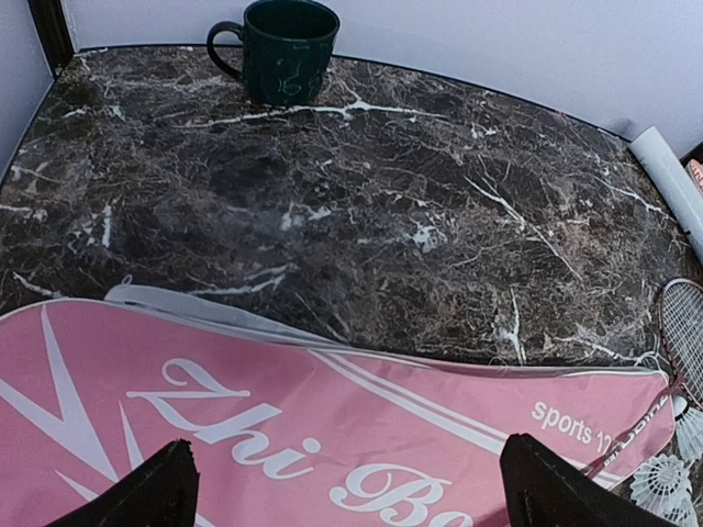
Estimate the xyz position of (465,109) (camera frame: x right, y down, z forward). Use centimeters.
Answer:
(15.0, -19.0, 41.8)

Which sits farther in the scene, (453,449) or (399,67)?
(399,67)

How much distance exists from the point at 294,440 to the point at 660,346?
43.9 cm

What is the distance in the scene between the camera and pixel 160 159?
0.976 ft

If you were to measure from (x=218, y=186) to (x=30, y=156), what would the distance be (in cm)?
20.7

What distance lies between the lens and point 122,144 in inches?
11.64

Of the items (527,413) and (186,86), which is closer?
(527,413)

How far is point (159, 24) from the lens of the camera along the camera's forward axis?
0.36m

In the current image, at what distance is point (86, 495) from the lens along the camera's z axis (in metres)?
0.17

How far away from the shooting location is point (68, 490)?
0.551ft

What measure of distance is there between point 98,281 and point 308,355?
0.17 meters

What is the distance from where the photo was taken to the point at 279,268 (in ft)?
0.92

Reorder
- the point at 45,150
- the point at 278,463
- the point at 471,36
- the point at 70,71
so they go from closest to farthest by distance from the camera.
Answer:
1. the point at 278,463
2. the point at 45,150
3. the point at 70,71
4. the point at 471,36

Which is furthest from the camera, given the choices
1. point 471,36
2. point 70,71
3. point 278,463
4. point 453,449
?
point 471,36

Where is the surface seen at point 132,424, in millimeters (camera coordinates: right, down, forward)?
(-132, 101, 198)

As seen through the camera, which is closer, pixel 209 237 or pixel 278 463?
pixel 278 463

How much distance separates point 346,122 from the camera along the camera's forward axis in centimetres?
36.0

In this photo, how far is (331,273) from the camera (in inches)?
11.32

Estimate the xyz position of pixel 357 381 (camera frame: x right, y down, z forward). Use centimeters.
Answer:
(1.0, 7.8, 24.4)

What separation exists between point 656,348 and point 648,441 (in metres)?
0.13

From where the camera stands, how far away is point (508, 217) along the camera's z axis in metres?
0.36

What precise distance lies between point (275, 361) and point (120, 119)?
0.28 m

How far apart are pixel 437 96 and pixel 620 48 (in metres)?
0.32
